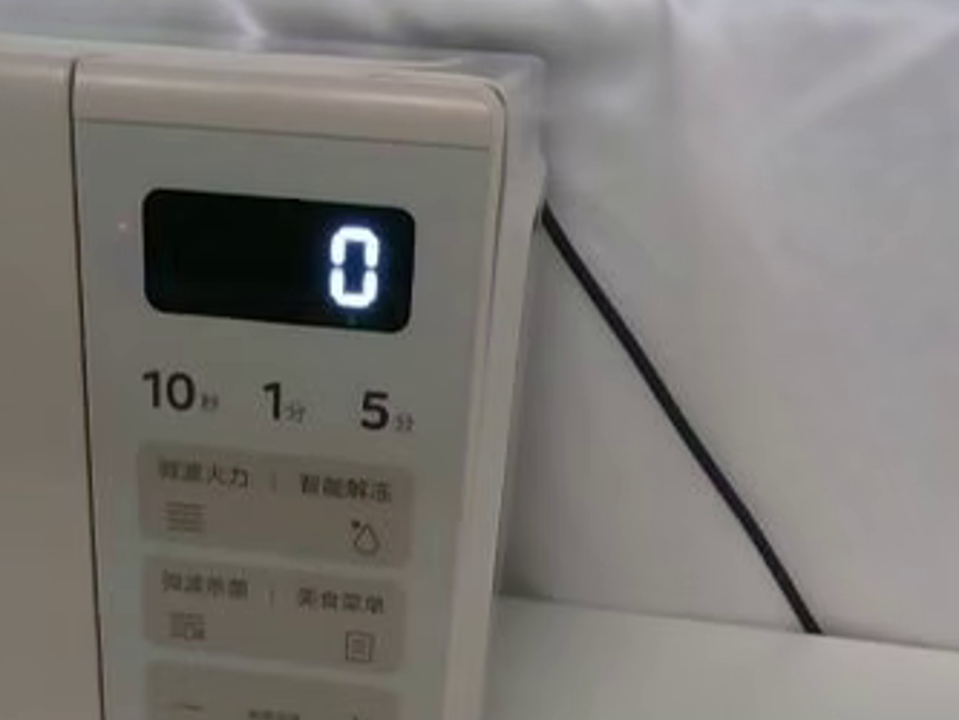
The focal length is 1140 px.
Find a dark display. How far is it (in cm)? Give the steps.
Position in the image: (226, 254)
Edges: (144, 249), (411, 271)
Size in the image = √((411 - 144)² + (271 - 249)²) = 268 px
Physical size ≈ 5.3 cm
Depth = focal length · physical size / size in the image = 1140 · 5.3 / 268 = 22.5 cm
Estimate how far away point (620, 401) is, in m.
0.540
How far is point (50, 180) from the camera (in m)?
0.222
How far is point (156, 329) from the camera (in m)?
0.231
